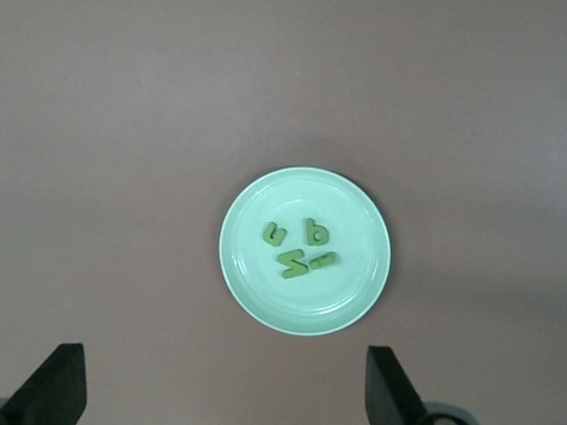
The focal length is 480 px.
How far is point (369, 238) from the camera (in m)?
0.555
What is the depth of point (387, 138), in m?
0.550
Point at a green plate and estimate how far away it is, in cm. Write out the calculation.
Position in the image: (307, 280)
Opposite edges: (220, 251), (390, 251)
Apparent size = 390 − 220 = 170 px
Physical size ≈ 19.9 cm
Distance from the camera = focal length × physical size ÷ apparent size = 480 × 19.9 ÷ 170 = 56.2 cm
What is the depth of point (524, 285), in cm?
53.5
